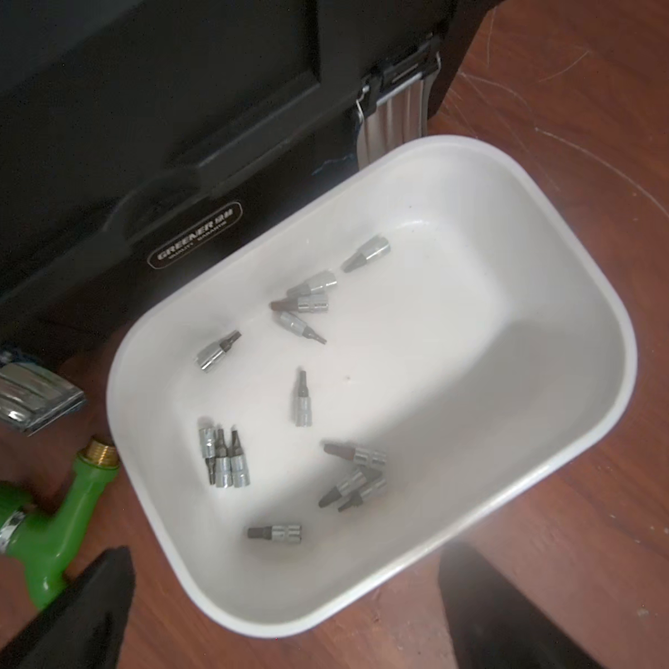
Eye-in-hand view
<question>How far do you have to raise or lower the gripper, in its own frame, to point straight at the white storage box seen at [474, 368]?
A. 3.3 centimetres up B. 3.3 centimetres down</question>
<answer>B</answer>
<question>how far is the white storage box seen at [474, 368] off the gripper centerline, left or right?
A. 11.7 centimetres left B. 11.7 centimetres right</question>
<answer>B</answer>
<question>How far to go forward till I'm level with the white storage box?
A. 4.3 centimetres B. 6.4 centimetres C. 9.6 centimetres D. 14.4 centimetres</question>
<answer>D</answer>
